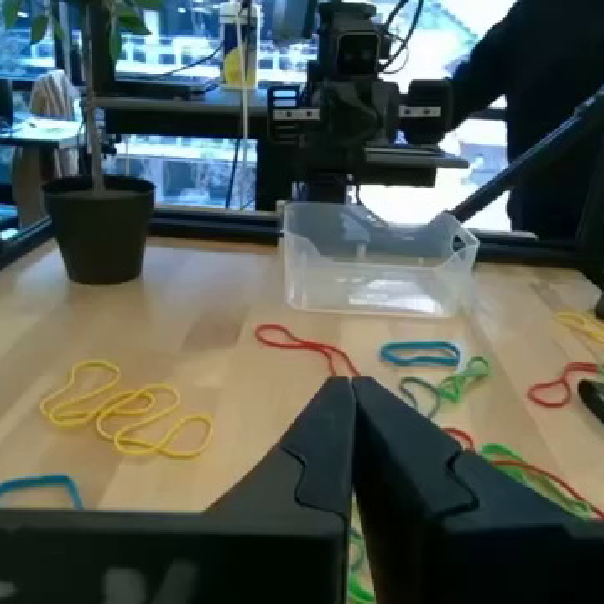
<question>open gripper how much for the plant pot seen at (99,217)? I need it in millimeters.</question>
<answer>93 mm.</answer>
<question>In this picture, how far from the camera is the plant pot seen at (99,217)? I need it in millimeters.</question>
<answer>547 mm.</answer>
